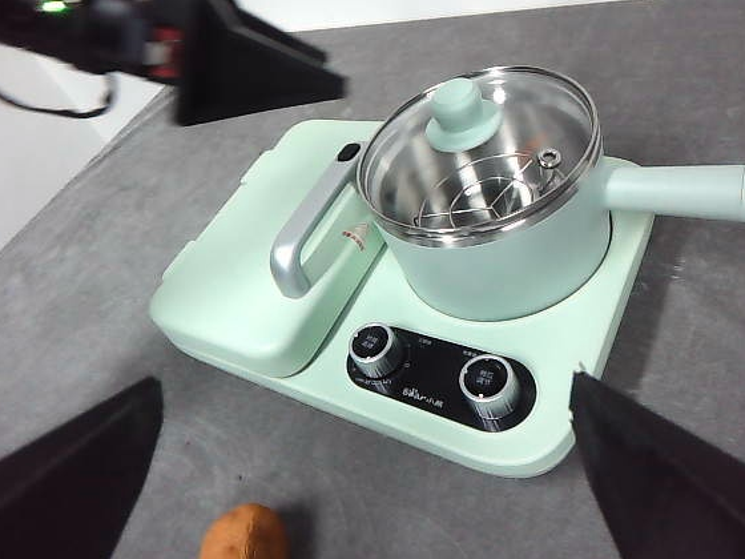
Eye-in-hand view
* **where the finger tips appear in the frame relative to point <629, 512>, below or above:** above
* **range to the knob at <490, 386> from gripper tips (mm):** 250
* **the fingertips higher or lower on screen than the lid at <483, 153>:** lower
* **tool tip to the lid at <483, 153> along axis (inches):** 10.5
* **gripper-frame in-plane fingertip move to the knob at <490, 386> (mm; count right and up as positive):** [73, -132]
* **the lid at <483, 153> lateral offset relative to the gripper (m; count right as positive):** 0.073
